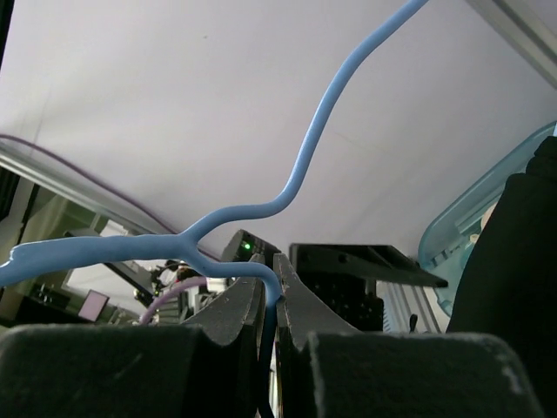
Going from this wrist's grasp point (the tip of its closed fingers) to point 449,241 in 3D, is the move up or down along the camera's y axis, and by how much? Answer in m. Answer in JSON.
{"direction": "down", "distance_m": 0.043}

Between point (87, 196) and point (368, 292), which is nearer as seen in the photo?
point (368, 292)

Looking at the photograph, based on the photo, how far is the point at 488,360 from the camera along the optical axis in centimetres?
3.2

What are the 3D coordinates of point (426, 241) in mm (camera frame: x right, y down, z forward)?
(303, 61, 698)

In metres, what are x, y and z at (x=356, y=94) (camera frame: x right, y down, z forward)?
(0.136, -0.205, 0.594)

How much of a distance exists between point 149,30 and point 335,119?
1.144 feet

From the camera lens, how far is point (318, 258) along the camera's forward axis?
29.2cm

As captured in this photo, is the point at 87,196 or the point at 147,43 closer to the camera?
the point at 147,43

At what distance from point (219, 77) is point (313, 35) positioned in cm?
17.4

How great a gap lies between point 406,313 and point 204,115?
594mm

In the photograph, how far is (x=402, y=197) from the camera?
71.7cm

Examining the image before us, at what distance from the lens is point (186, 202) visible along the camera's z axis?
2.508 ft

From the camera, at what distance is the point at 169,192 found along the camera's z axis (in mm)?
752

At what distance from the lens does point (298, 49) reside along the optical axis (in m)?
0.557

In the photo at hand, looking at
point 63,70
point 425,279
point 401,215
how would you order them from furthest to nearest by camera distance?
1. point 401,215
2. point 63,70
3. point 425,279

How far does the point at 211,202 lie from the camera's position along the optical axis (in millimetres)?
760

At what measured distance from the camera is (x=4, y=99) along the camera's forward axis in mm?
643

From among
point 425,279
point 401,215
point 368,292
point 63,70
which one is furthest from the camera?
point 401,215

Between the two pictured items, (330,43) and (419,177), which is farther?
(419,177)

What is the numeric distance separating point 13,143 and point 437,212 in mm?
908

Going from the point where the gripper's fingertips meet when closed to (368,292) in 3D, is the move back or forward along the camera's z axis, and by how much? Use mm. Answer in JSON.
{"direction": "forward", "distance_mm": 184}

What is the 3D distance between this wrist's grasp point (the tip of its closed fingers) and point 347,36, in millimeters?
503

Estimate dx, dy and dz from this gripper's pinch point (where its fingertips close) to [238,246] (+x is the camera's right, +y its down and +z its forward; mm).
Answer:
(-39, 16, 212)

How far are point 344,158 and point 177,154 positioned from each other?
33.4cm

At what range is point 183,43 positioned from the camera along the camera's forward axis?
562 mm

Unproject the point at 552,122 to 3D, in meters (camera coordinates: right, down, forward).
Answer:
(0.482, -0.158, 0.593)

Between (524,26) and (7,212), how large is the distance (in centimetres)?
539.9
